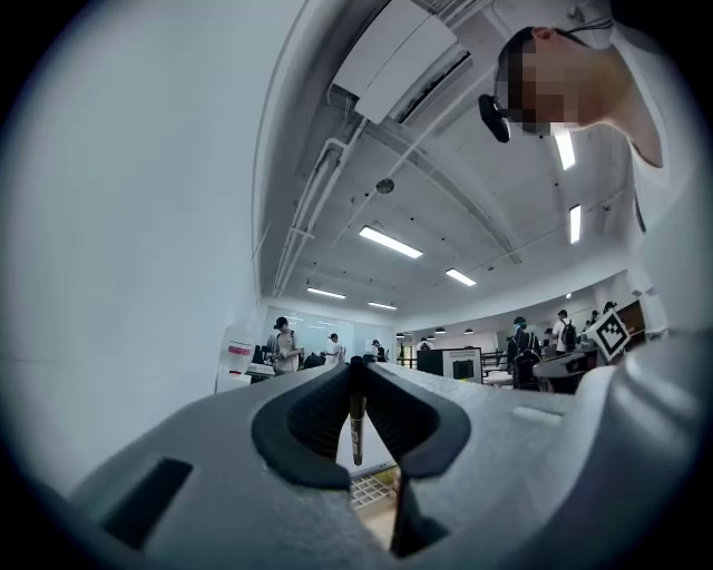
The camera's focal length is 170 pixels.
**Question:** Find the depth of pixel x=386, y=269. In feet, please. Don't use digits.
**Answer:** seventeen feet

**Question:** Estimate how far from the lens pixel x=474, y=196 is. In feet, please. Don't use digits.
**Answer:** eight feet

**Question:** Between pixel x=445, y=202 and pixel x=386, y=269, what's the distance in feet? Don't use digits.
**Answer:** nine feet

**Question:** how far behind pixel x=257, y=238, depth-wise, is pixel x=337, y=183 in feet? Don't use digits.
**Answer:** two feet

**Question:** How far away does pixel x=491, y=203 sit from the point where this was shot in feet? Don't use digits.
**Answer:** eight feet

